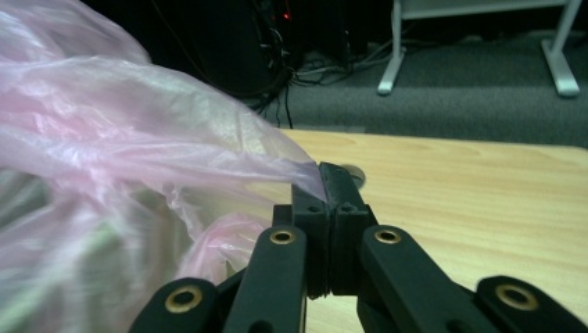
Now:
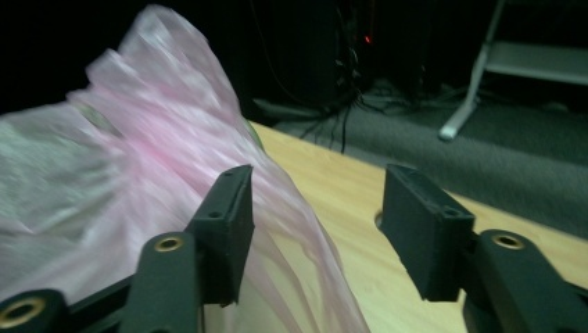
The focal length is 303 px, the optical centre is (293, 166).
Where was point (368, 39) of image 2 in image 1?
[286, 16]
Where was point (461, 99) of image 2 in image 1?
[389, 52]
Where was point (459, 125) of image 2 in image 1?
[393, 77]
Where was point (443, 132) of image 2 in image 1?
[380, 88]
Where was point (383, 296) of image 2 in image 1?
hidden
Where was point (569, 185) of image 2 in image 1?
[499, 106]
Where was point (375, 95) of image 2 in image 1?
[308, 69]
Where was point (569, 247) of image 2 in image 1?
[507, 153]
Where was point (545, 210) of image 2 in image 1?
[486, 134]
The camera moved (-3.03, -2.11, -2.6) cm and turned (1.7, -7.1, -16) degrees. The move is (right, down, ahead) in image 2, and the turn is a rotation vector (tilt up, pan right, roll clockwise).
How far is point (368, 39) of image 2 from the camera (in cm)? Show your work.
Match in image 1: (286, 16)
Lens distortion: small
Corrected for the turn = (286, 16) rotated by (-1.7, 7.1, 16) degrees = (363, 34)
Shift in x = 363 − 368 = -5 px, too small to triangulate
Estimated depth ≈ 187.9 cm
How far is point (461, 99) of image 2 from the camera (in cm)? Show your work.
Match in image 1: (389, 52)
Lens distortion: small
Corrected for the turn = (389, 52) rotated by (-1.7, 7.1, 16) degrees = (459, 94)
Shift in y = 94 − 99 = -5 px, too small to triangulate
Estimated depth ≈ 181.5 cm
